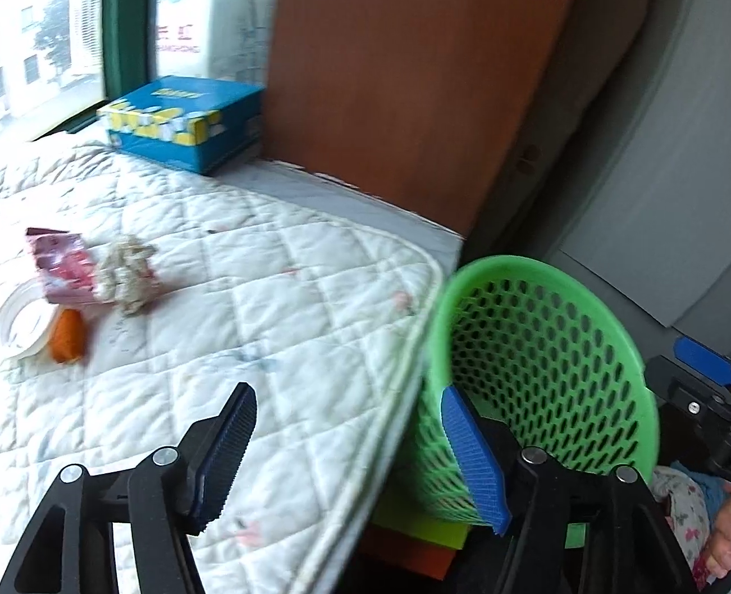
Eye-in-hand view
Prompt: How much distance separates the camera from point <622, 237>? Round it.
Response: 20 in.

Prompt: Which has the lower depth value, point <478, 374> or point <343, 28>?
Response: Point <343, 28>.

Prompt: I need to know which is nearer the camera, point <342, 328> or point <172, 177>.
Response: Point <342, 328>.

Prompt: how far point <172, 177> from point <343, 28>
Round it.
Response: 11 in.

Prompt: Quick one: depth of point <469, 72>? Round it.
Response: 11 in.

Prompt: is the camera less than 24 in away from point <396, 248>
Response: Yes.

